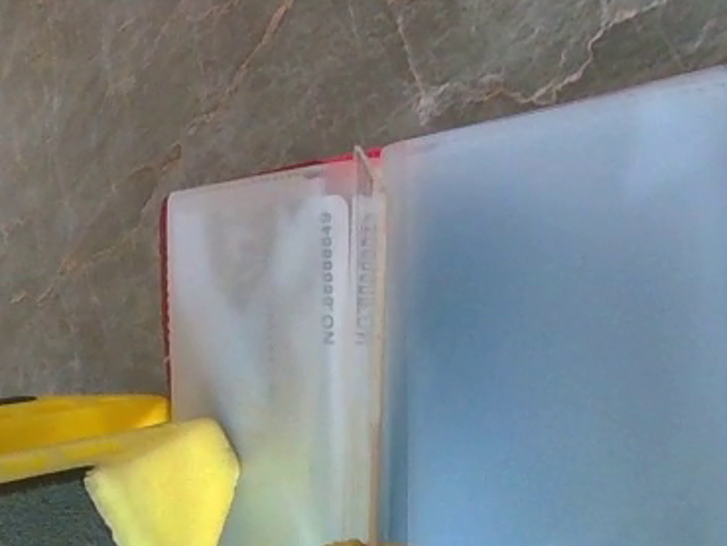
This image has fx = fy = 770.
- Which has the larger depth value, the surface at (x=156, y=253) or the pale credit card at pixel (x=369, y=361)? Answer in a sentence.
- Seen from the camera, of the surface at (x=156, y=253) and the pale credit card at pixel (x=369, y=361) the further one is the surface at (x=156, y=253).
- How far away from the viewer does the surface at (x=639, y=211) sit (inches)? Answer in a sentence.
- The distance between the lens and the surface at (x=639, y=211) is 3.9 in.
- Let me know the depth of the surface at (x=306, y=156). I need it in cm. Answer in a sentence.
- The distance from the camera to the surface at (x=306, y=156) is 16.5 cm.
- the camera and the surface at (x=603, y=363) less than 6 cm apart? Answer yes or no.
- no
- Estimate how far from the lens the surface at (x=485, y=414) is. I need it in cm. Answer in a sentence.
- The distance from the camera to the surface at (x=485, y=414) is 11.4 cm.
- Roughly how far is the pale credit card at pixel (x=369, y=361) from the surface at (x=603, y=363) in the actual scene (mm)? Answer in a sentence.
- The vector from the pale credit card at pixel (x=369, y=361) to the surface at (x=603, y=363) has a length of 43 mm.
